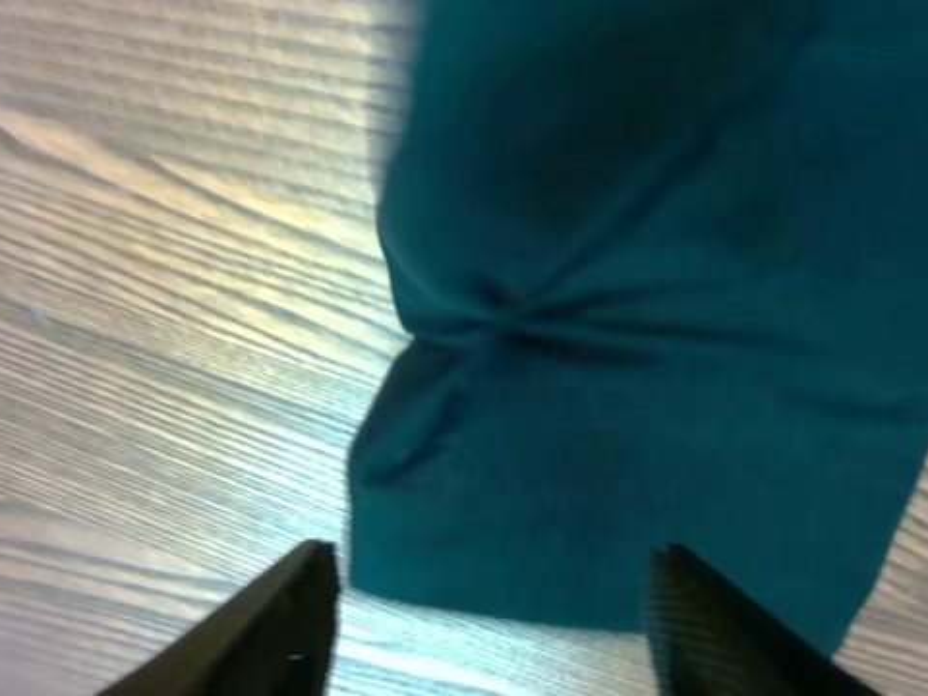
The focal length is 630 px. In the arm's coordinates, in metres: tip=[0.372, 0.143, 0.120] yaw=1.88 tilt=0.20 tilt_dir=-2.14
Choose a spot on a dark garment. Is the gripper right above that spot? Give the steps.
Dark garment: pixel (698, 174)
Spot straight below the gripper: (538, 344)
Offset right in the image ≈ 0.049 m
Offset up in the image ≈ 0.057 m
Image right, in the arm's axes = (cos(yaw), sin(yaw)) = (cos(1.88), sin(1.88)) = (-0.304, 0.953)
Image up, in the arm's axes = (-sin(yaw), cos(yaw)) = (-0.953, -0.304)
Move = offset right * image right + offset up * image up = 0.049 * (-0.304, 0.953) + 0.057 * (-0.953, -0.304) = (-0.069, 0.029) m
Goal = tip + move = (0.372, 0.143) + (-0.069, 0.029) = (0.303, 0.172) m
Length of the move = sqrt((-0.069)^2 + 0.029^2) = 0.075 m
Lined up (within 0.02 m)? 0.075 >= 0.02, so no
